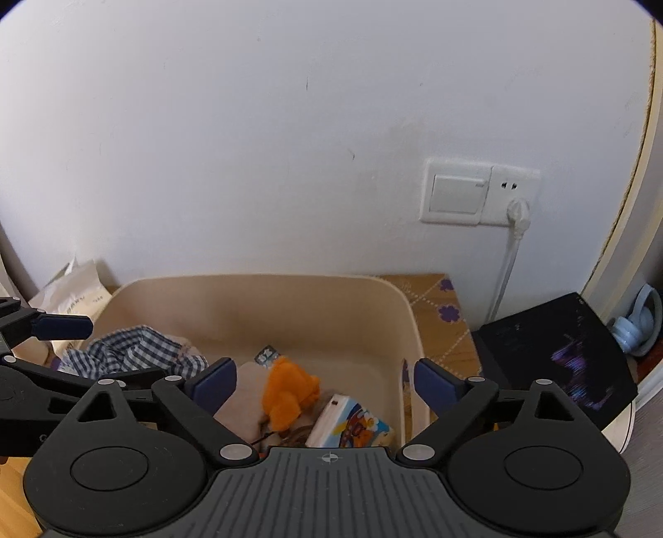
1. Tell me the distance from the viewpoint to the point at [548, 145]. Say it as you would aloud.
Thirty centimetres
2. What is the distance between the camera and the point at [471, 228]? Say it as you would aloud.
Forty centimetres
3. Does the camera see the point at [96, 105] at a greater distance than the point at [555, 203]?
No
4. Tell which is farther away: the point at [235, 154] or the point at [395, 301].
The point at [235, 154]
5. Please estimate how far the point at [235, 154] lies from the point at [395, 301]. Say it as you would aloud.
Twenty-five centimetres
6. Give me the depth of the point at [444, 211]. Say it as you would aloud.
Thirty-eight centimetres
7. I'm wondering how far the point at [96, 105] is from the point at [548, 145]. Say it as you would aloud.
Fifty-nine centimetres
